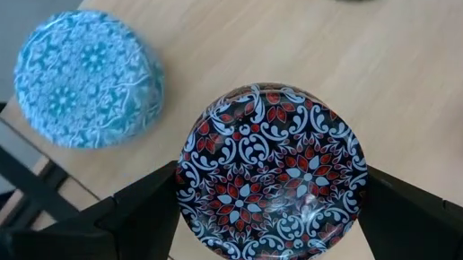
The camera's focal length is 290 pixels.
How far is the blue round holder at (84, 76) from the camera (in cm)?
12.1
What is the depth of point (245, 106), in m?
0.085
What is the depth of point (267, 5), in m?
0.163
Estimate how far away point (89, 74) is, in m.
0.121
